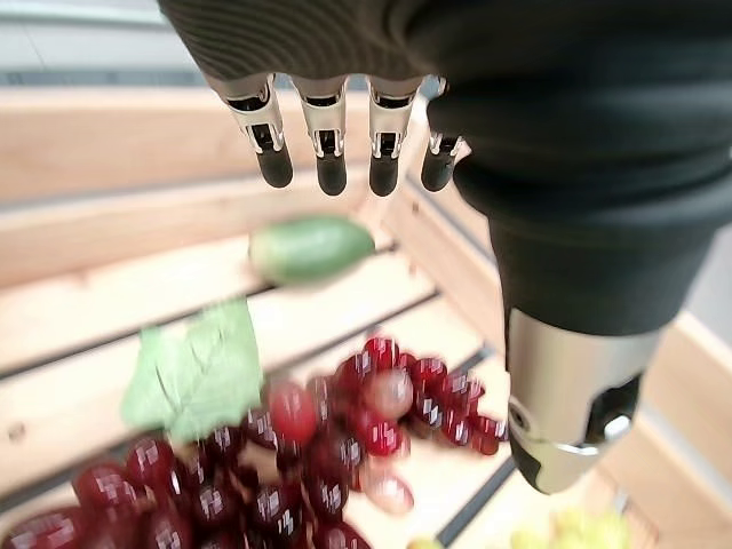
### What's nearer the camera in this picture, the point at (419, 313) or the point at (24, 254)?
the point at (24, 254)

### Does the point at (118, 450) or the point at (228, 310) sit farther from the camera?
the point at (228, 310)

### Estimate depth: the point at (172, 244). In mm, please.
approximately 257 mm

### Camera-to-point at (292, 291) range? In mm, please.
approximately 302 mm

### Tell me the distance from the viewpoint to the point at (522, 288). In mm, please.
approximately 67 mm

